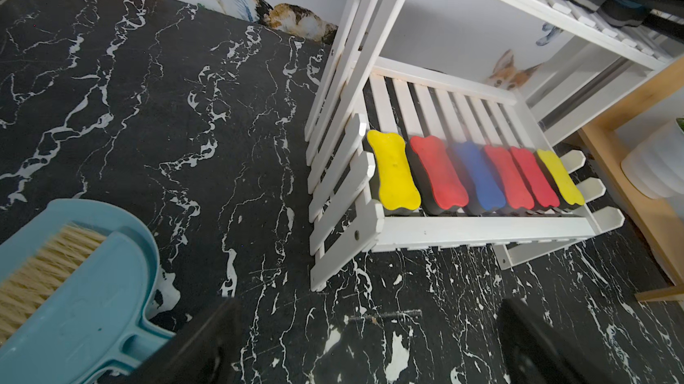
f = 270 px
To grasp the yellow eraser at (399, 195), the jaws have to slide right.
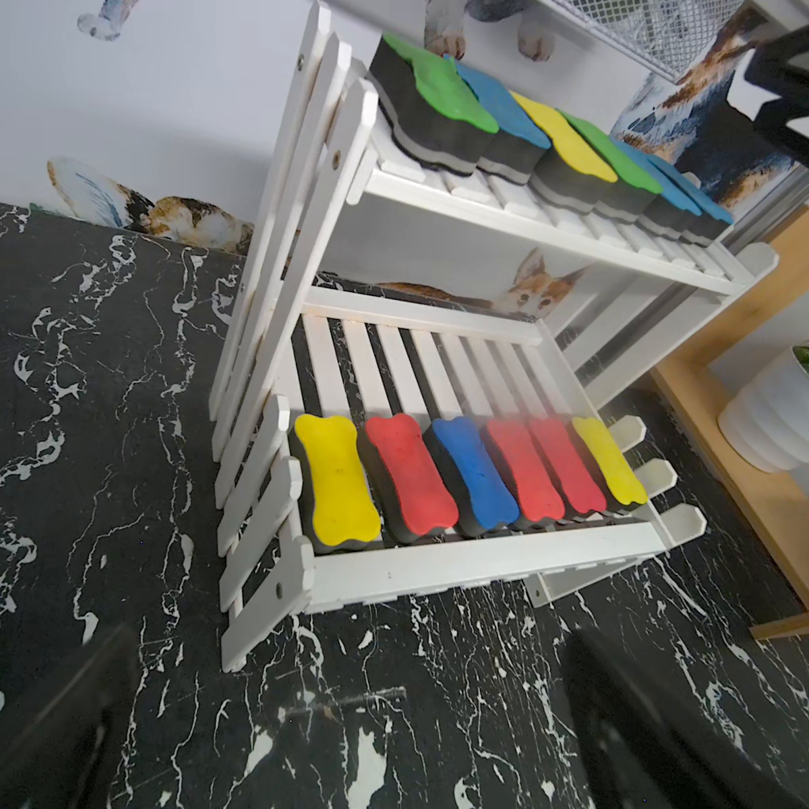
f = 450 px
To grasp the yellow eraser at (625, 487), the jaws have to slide right.
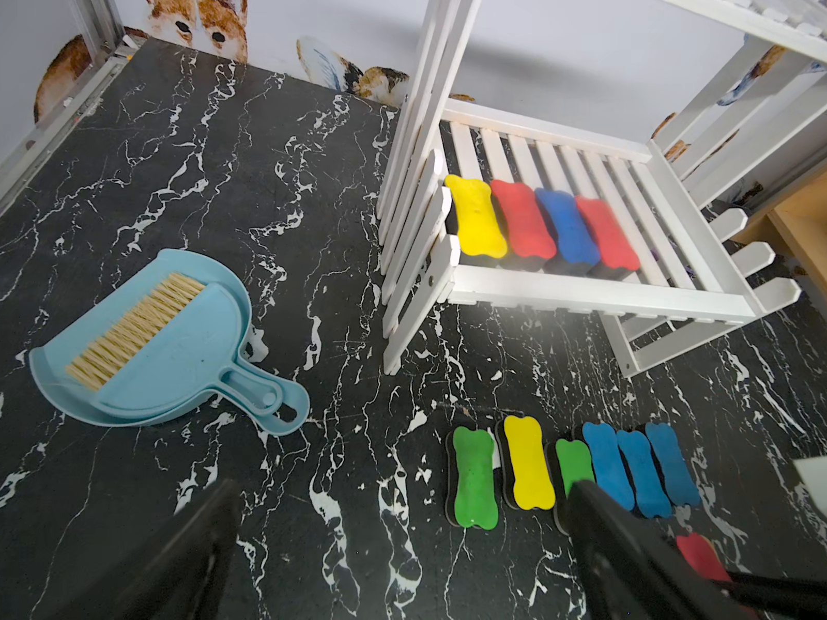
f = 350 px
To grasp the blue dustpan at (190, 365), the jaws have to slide left.
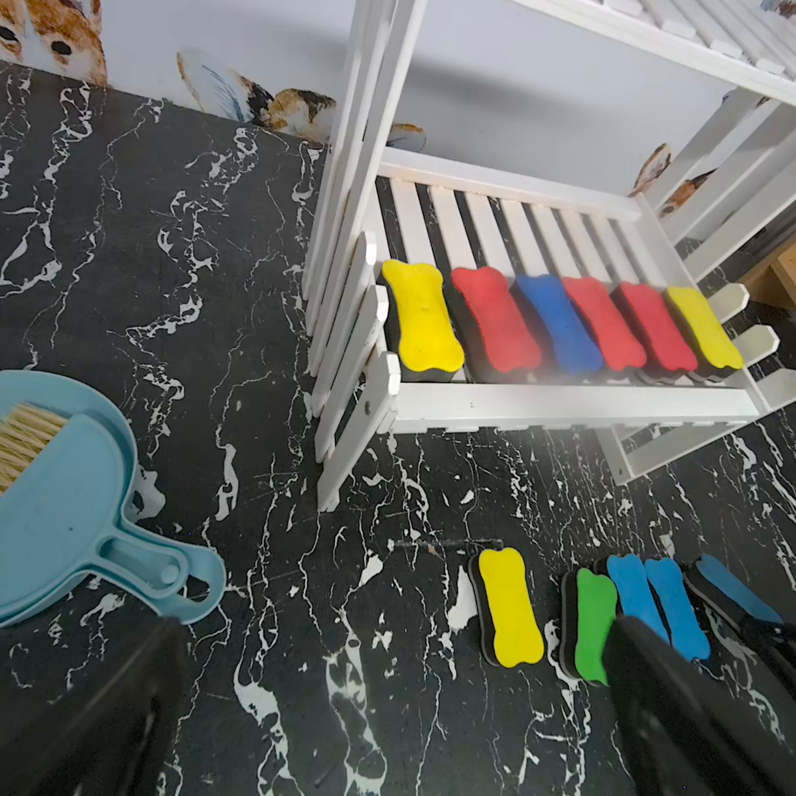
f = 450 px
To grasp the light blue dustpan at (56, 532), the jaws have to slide left.
